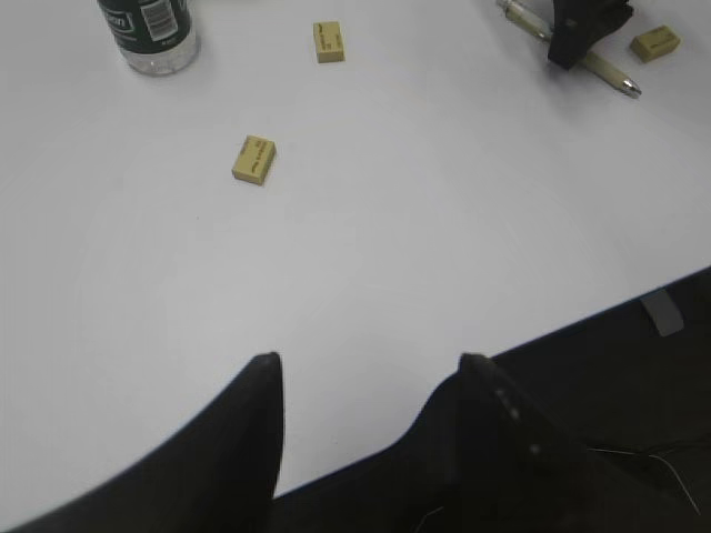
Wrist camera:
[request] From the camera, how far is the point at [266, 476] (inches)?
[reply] It's 4.1 in away.
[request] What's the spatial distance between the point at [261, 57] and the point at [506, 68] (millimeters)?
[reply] Somewhere around 198 mm.
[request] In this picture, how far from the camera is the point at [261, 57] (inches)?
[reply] 17.4 in or so.
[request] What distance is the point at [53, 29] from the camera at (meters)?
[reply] Roughly 0.445 m.
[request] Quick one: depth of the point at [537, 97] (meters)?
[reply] I'd estimate 0.436 m.
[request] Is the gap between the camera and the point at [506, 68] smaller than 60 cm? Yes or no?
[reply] yes
